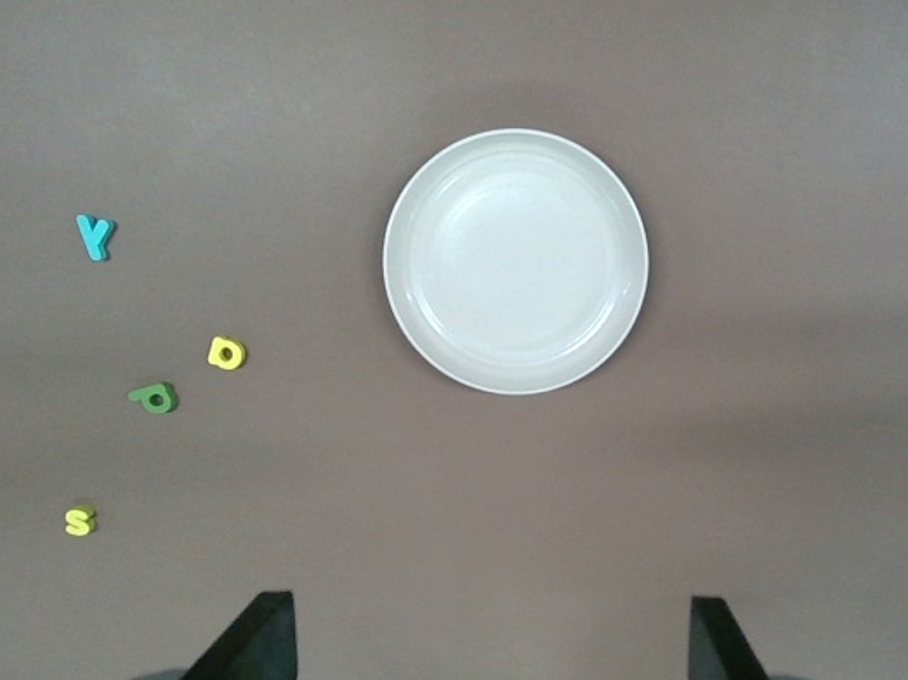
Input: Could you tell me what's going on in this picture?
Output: An empty white plate sits on a plain brownish-grey surface, with four small colourful letter pieces scattered to its left. One is blue, one is green and two are yellow. The dark tips of a gripper poke in along the bottom edge.
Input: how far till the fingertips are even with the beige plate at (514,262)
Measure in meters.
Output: 0.370 m
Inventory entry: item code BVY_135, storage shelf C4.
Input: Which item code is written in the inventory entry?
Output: BVY_135
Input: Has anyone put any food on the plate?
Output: No, it's empty.
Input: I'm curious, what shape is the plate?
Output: The plate is round.
